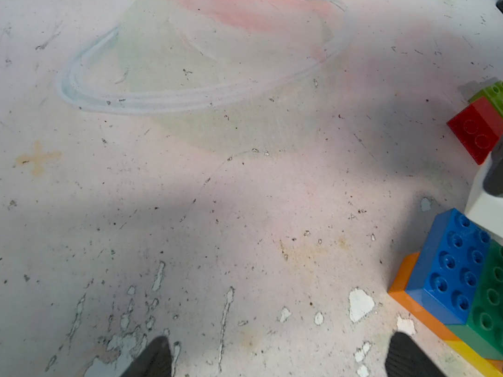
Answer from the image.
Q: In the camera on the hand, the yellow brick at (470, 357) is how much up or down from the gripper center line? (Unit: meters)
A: down 0.116m
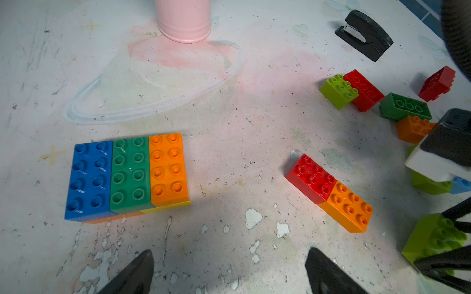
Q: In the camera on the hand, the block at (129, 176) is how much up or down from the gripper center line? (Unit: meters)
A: up 0.007m
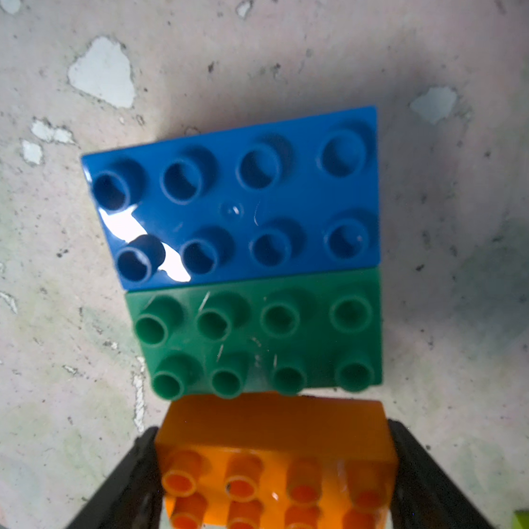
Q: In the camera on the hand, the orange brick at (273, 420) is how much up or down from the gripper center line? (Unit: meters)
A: up 0.012m
